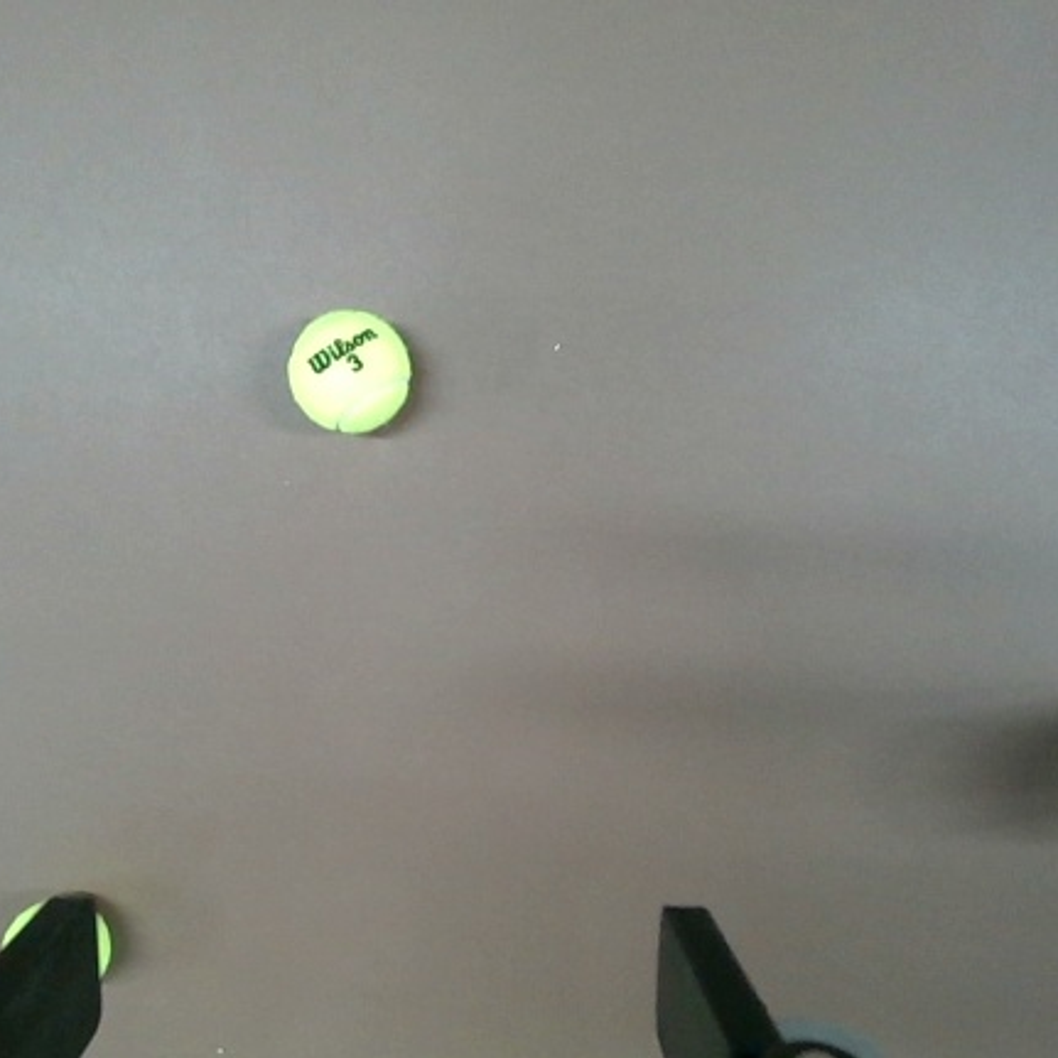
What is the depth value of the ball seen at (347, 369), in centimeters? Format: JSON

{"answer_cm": 51.5}

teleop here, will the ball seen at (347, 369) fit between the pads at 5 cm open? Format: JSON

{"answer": false}

